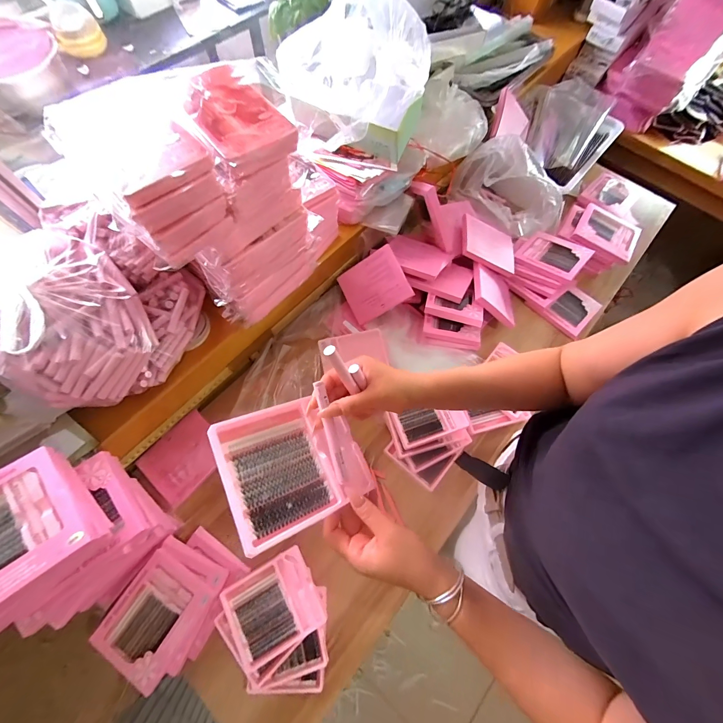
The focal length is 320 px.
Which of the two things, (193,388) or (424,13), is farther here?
(424,13)

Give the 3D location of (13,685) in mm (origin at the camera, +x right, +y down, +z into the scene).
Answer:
(-603, 563, 553)

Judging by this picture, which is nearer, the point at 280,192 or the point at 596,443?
the point at 596,443

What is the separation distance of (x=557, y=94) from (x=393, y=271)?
0.987 m

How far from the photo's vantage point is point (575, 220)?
38.22 inches

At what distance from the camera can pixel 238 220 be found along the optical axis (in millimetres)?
461

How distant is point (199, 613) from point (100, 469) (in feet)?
1.069

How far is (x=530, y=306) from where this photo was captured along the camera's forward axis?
35.30 inches

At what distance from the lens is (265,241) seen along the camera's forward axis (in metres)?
0.528

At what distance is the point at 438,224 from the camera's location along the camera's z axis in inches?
32.16

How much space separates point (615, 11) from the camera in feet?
3.843

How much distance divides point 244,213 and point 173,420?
1.630 feet

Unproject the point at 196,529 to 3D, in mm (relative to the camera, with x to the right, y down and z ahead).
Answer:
(-345, 352, 665)

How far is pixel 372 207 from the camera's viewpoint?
788 millimetres

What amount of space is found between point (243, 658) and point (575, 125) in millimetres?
1728

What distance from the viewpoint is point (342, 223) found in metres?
0.777

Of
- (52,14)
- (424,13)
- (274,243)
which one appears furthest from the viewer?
(52,14)

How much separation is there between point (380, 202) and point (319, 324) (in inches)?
13.43

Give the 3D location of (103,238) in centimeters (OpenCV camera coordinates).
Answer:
(-43.0, -20.5, 53.1)

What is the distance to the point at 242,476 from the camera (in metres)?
0.336

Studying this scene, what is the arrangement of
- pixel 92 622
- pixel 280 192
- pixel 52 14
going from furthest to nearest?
pixel 52 14 > pixel 92 622 > pixel 280 192

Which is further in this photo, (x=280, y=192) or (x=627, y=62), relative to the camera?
(x=627, y=62)

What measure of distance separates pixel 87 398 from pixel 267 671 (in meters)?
0.561
